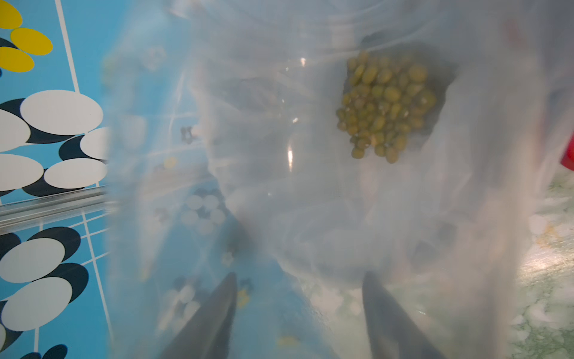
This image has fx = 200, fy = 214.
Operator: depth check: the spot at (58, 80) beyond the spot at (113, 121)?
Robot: nope
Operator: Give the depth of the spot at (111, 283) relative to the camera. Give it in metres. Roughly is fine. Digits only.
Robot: 0.43
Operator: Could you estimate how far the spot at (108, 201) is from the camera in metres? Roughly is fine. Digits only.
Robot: 0.48
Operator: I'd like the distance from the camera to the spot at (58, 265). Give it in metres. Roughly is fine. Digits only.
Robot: 0.40
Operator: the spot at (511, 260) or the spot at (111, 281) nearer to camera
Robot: spot at (511, 260)
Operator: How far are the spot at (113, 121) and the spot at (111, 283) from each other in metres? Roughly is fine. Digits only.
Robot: 0.32
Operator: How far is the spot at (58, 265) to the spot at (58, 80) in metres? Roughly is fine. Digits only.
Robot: 0.34
